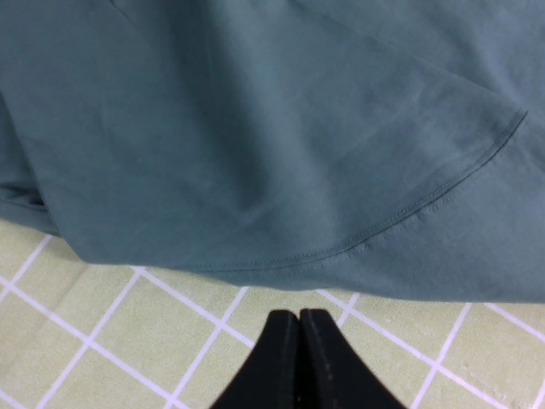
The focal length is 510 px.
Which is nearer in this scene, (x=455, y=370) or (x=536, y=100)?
(x=455, y=370)

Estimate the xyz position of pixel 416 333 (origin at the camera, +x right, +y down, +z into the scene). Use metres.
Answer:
(0.068, 0.061, 0.242)

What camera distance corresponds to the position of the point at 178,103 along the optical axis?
27.2cm

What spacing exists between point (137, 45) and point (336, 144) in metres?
0.122

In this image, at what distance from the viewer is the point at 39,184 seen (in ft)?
0.818

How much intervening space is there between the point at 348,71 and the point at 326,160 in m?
0.055

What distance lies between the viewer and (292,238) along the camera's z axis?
24.2 cm

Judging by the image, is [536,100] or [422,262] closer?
[422,262]

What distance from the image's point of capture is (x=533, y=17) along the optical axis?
0.299m

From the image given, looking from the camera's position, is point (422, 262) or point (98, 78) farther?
point (98, 78)

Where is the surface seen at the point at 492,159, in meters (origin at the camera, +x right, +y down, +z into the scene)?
(0.112, -0.023, 0.263)

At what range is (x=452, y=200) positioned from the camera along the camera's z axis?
25.4 centimetres

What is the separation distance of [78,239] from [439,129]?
0.187 metres

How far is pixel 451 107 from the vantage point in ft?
0.891

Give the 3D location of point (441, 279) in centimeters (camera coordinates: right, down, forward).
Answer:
(7.8, 3.5, 23.7)

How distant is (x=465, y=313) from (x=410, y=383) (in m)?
0.043

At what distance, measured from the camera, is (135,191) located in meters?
0.253

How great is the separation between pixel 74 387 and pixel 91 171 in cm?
10.2

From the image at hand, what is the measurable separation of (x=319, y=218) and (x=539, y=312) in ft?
0.377

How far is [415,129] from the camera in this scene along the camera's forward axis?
0.269m

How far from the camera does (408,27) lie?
28.8 cm
